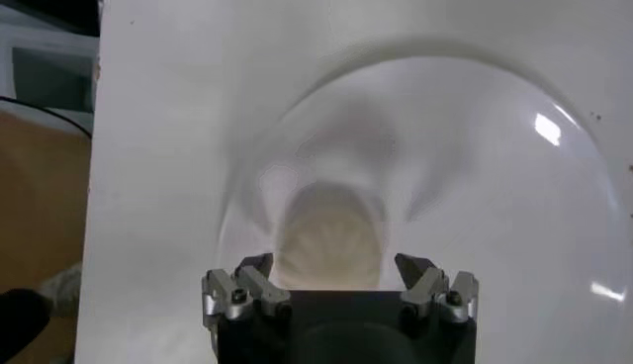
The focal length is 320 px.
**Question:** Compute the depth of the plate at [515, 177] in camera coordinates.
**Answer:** 26.0 centimeters

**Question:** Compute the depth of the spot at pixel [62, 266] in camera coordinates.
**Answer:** 92.1 centimeters

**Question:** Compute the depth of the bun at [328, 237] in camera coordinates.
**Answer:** 25.9 centimeters

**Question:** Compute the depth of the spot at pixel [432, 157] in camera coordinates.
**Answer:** 25.8 centimeters

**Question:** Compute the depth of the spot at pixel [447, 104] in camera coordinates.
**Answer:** 24.9 centimeters

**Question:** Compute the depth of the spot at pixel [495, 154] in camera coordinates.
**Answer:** 25.8 centimeters

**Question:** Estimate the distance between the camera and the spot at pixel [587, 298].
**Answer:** 27.3 centimeters

